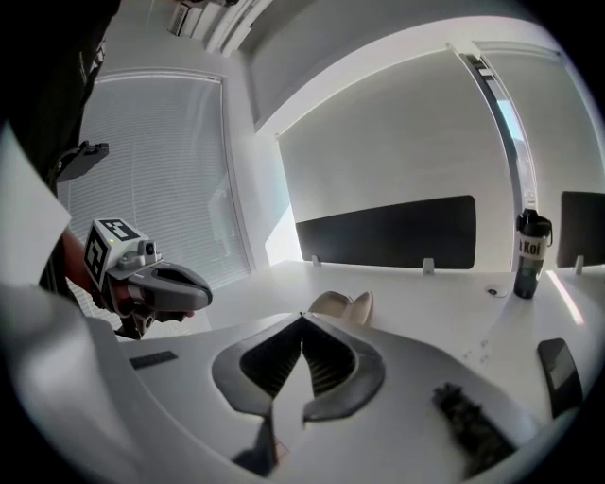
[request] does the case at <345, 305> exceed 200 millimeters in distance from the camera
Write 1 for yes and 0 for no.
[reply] 1
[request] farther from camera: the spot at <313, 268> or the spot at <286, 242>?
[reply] the spot at <286, 242>
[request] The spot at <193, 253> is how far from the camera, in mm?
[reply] roughly 672 millimeters
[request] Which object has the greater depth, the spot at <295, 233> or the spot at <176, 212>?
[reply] the spot at <295, 233>
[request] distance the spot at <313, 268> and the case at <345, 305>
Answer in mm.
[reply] roughly 387 millimeters
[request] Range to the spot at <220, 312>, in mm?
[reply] roughly 479 millimeters
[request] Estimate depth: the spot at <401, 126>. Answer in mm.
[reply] roughly 465 millimeters
